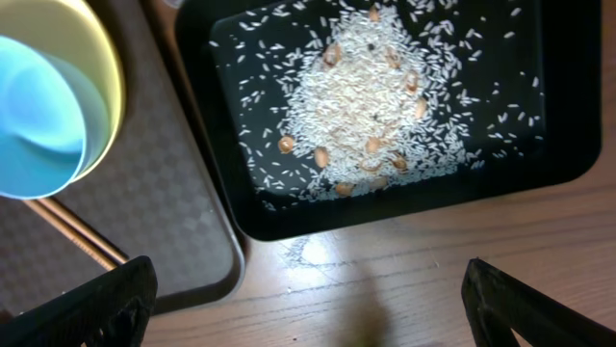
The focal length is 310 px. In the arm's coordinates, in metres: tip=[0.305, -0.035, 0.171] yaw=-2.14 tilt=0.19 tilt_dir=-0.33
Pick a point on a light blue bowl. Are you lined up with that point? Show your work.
Light blue bowl: at (54, 121)
Going straight down, the gripper lands at: (316, 162)
Error right in the picture ~ -0.232 m
Error up in the picture ~ 0.033 m
Picture right, in the arm's axes = (cos(yaw), sin(yaw)) = (cos(-2.14), sin(-2.14)) = (-0.539, -0.842)
Picture up, in the arm's axes = (-sin(yaw), cos(yaw)) = (0.842, -0.539)
Move = error right * picture right + error up * picture up = -0.232 * (-0.539, -0.842) + 0.033 * (0.842, -0.539) = (0.153, 0.178) m
Goal = tip + move = (0.305, -0.035) + (0.153, 0.178) = (0.458, 0.143) m
Length of the move = sqrt(0.153**2 + 0.178**2) = 0.235 m
Lined up (within 0.02 m)? 0.235 >= 0.02, so no
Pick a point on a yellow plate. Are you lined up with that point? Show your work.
Yellow plate: at (56, 25)
Going straight down, the gripper lands at: (316, 162)
Error right in the picture ~ -0.210 m
Error up in the picture ~ 0.111 m
Picture right, in the arm's axes = (cos(yaw), sin(yaw)) = (cos(-2.14), sin(-2.14)) = (-0.539, -0.842)
Picture up, in the arm's axes = (-sin(yaw), cos(yaw)) = (0.842, -0.539)
Move = error right * picture right + error up * picture up = -0.210 * (-0.539, -0.842) + 0.111 * (0.842, -0.539) = (0.207, 0.117) m
Goal = tip + move = (0.305, -0.035) + (0.207, 0.117) = (0.512, 0.082) m
Length of the move = sqrt(0.207**2 + 0.117**2) = 0.238 m
Lined up (within 0.02 m)? 0.238 >= 0.02, so no
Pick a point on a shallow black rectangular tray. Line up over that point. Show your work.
Shallow black rectangular tray: at (565, 62)
Going straight down, the gripper lands at: (316, 162)
Error right in the picture ~ 0.179 m
Error up in the picture ~ 0.080 m
Picture right, in the arm's axes = (cos(yaw), sin(yaw)) = (cos(-2.14), sin(-2.14)) = (-0.539, -0.842)
Picture up, in the arm's axes = (-sin(yaw), cos(yaw)) = (0.842, -0.539)
Move = error right * picture right + error up * picture up = 0.179 * (-0.539, -0.842) + 0.080 * (0.842, -0.539) = (-0.029, -0.194) m
Goal = tip + move = (0.305, -0.035) + (-0.029, -0.194) = (0.276, -0.229) m
Length of the move = sqrt((-0.029)**2 + (-0.194)**2) = 0.196 m
Lined up already (within 0.02 m)? 0.196 >= 0.02, so no
